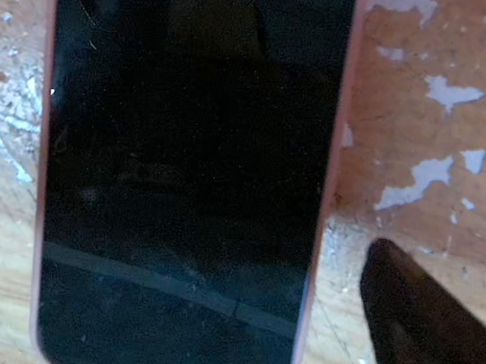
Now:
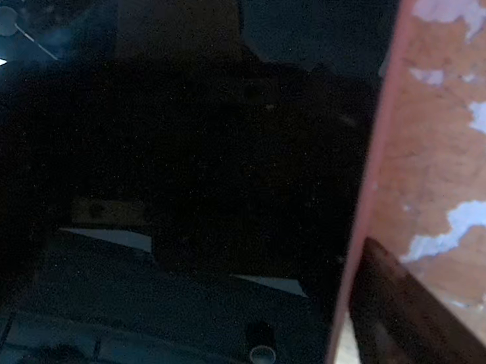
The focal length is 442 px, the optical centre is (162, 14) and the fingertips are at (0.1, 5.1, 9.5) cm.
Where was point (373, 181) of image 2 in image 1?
[342, 144]
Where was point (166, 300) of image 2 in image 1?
[183, 224]
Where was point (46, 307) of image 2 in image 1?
[93, 238]
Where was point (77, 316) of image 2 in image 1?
[117, 240]
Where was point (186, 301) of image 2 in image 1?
[198, 225]
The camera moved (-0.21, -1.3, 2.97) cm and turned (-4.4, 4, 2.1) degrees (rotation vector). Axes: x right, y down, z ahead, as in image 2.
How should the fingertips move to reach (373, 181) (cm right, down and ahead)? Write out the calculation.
Match in image 1: (342, 144)
Lens distortion: small
Without the rotation = (342, 144) rotated by (4.4, -4, -2.1) degrees = (308, 99)
Shift in y = 99 - 181 = -82 px
Pixels from centre = 99 - 14 = 85 px
Depth = (focal length * move down - pixels from centre * move ahead) / shift = (442 * (-1.3) - 85 * 2.97) / (-82) = (-574.6 - 252.45) / (-82) = -827.05 / (-82) = 10.1 cm
Right of the camera ≈ 4.8 cm
Down from the camera ≈ 3.6 cm
Offset = (right, down, depth) - fingertips = (4.8, 3.6, 10.1) - (0.1, 5.1, 9.5) = (4.7, -1.5, 0.6) cm
If I closed now, would that point be between the fingertips? maybe
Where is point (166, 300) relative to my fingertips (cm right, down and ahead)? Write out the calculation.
Match in image 1: (183, 224)
Lens distortion: small
Without the rotation = (183, 224) rotated by (4.4, -4, -2.1) degrees = (159, 183)
Shift in y = 183 - 300 = -117 px
Pixels from centre = 183 - 14 = 169 px
Depth = (focal length * move down - pixels from centre * move ahead) / shift = (442 * (-1.3) - 169 * 2.97) / (-117) = (-574.6 - 501.93) / (-117) = -1076.53 / (-117) = 9.2 cm
Right of the camera ≈ 0.1 cm
Down from the camera ≈ 5.6 cm
Offset = (right, down, depth) - fingertips = (0.1, 5.6, 9.2) - (0.1, 5.1, 9.5) = (0.0, 0.5, -0.3) cm
If I closed now, would that point be between the fingertips? yes
